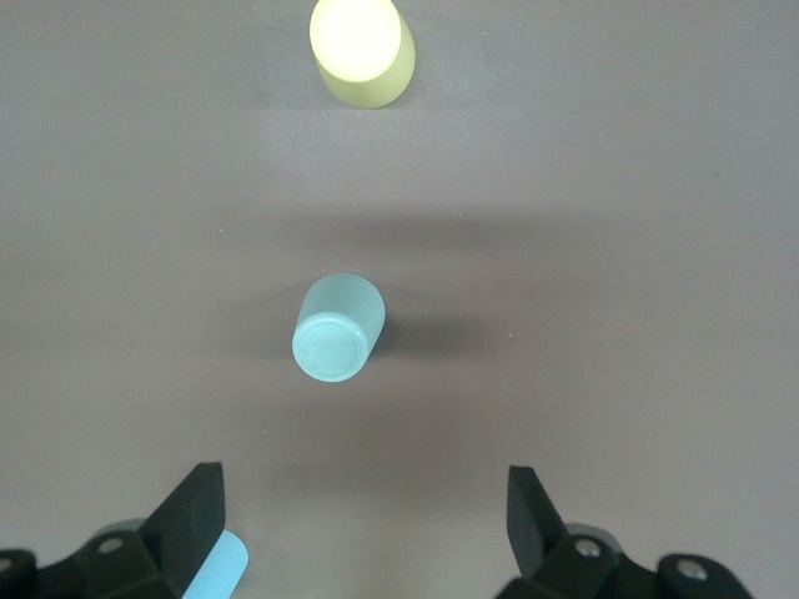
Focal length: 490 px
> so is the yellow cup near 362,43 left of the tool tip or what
yes
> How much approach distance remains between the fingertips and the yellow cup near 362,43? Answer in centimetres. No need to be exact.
15 centimetres
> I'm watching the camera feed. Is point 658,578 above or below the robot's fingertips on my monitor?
below
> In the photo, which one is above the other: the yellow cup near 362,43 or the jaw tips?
the yellow cup near 362,43
